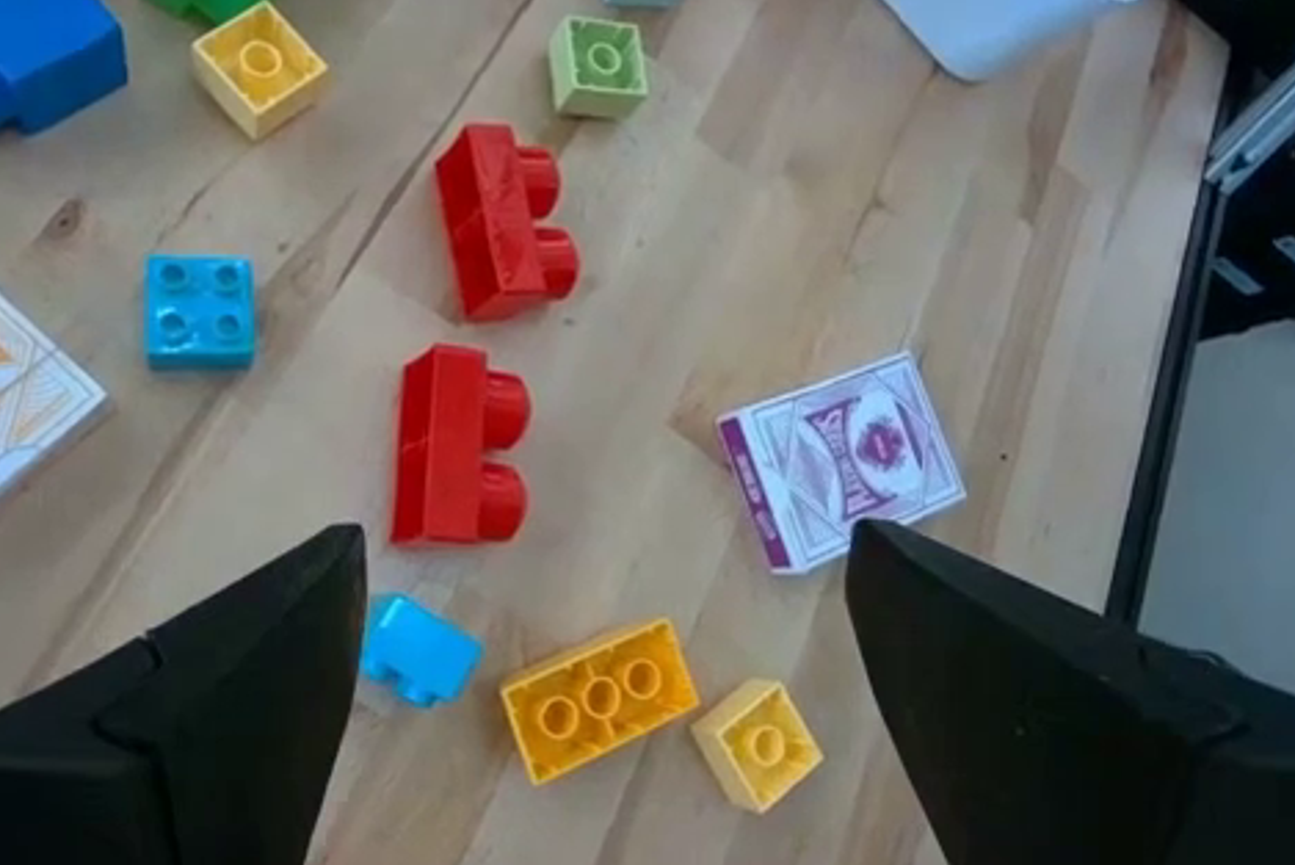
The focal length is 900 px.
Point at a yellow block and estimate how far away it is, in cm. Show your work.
Position in the image: (608, 692)
Edges: (515, 734), (682, 662)
Size in pixels = sqrt((682 - 515)^2 + (734 - 662)^2) = 182 px
Physical size: about 6.3 cm
Depth = focal length * physical size / size in pixels = 900 * 6.3 / 182 = 31.2 cm
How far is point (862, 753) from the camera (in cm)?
34.6
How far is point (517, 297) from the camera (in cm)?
31.0
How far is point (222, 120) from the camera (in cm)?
31.4
